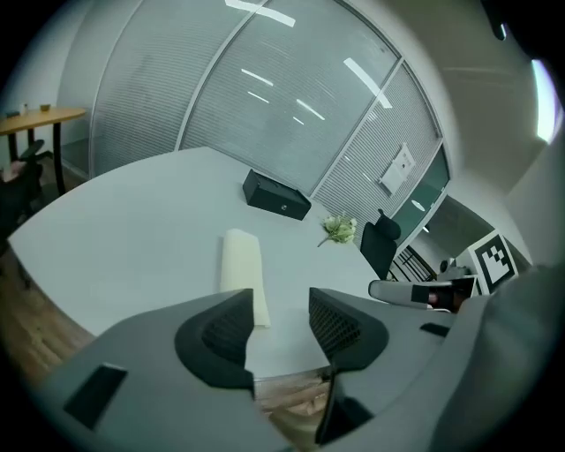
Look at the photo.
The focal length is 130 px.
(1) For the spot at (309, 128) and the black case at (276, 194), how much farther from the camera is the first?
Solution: 40.6 centimetres
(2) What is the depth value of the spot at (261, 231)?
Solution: 34.4 centimetres
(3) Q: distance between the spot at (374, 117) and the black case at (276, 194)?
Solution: 120.3 centimetres
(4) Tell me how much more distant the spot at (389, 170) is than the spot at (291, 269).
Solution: 80.9 centimetres
